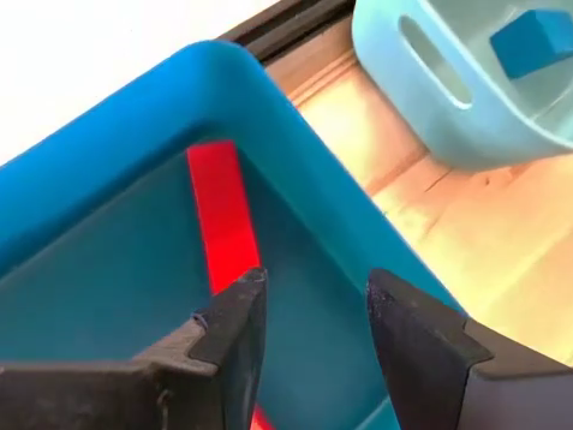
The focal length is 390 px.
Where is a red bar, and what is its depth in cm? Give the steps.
Position in the image: (231, 248)
Opposite edges: (199, 220), (249, 211)
Size in the image = sqrt((249 - 199)**2 + (220 - 211)**2) = 51 px
Physical size ~ 2.4 cm
Distance from the camera = focal length * physical size / size in the image = 390 * 2.4 / 51 = 18.4 cm
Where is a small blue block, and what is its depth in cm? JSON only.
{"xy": [541, 40], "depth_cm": 21.8}
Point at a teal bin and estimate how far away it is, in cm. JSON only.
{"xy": [54, 263], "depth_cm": 18.6}
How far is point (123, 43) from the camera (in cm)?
21.4
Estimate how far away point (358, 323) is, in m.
0.202
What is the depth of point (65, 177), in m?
0.158
